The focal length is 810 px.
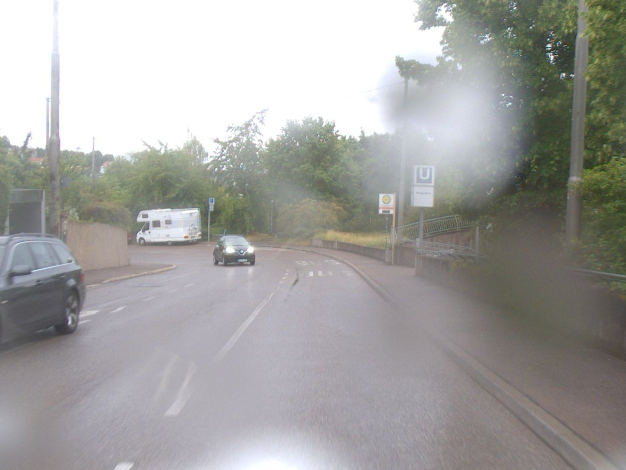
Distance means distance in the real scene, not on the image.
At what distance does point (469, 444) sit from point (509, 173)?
12.1m

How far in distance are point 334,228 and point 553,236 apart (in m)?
46.6

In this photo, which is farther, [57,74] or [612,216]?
[57,74]

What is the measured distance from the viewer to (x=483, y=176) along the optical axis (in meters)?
17.6

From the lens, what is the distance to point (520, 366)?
9276 millimetres

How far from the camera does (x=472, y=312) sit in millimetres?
15535

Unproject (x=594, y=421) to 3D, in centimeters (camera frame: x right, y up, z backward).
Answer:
(225, -142, -636)

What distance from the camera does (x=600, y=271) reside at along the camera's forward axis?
1216 cm

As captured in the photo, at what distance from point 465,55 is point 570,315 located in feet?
25.7

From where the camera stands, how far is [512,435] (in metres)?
6.51

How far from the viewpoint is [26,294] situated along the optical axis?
1094 centimetres

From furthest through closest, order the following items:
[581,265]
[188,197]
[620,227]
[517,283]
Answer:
[188,197]
[517,283]
[620,227]
[581,265]

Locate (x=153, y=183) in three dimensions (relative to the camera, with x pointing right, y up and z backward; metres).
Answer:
(-14.93, 4.58, -76.91)

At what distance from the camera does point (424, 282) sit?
25.3 metres

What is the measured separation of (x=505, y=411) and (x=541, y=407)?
0.41 metres

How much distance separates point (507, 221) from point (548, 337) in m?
7.14

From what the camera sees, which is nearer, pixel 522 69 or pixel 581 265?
pixel 581 265

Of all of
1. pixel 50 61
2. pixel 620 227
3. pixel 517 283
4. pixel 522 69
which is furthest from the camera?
pixel 50 61

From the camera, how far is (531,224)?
18105 millimetres

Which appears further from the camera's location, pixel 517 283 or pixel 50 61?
pixel 50 61

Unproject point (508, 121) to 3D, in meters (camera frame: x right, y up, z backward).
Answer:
(4.34, 2.40, -17.78)

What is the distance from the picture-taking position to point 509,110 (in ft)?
58.3

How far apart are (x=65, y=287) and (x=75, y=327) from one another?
2.64ft
